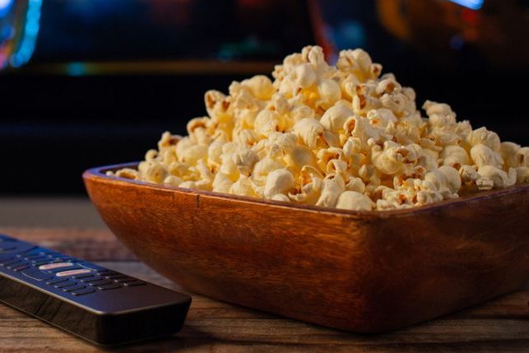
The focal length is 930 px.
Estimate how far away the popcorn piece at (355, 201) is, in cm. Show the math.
Endpoints: (336, 201), (374, 204)
Real size ~ 2.3 cm
Size in the image = sqrt((374 - 336)**2 + (204 - 201)**2) = 38 px
Depth = focal length * real size / size in the image = 930 * 2.3 / 38 = 56.3 cm
